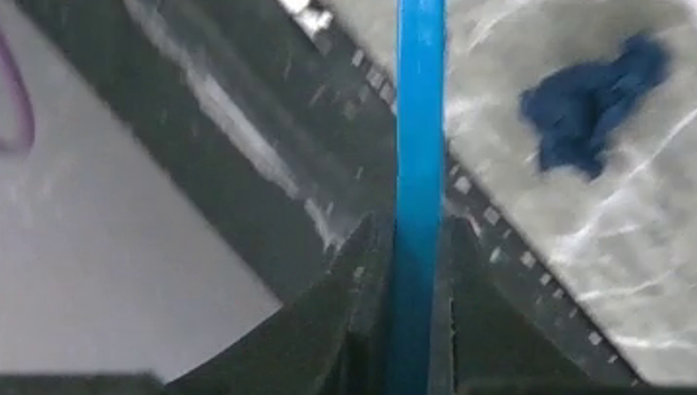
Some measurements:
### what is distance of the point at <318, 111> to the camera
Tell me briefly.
I'd estimate 13.3 inches.

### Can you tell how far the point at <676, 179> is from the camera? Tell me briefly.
The depth is 11.1 inches.

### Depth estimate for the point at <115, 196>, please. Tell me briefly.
Roughly 16.2 inches from the viewpoint.

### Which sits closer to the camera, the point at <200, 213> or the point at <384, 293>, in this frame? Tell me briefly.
The point at <384, 293> is closer.

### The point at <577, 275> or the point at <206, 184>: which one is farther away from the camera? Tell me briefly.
The point at <206, 184> is farther.

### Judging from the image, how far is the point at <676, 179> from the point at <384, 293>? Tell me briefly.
Approximately 8.3 inches.

